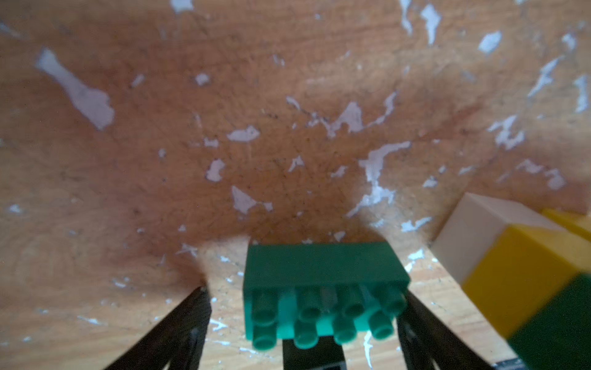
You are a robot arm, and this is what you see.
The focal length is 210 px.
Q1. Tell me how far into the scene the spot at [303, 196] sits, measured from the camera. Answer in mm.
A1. 80 mm.

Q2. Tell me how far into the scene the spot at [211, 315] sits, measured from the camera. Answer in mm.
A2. 105 mm.

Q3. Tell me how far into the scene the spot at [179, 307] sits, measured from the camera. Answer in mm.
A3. 79 mm.

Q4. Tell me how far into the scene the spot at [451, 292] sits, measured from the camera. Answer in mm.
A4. 121 mm.

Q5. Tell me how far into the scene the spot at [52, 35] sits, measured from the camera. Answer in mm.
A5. 51 mm.

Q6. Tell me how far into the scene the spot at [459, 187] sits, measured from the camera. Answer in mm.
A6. 87 mm.

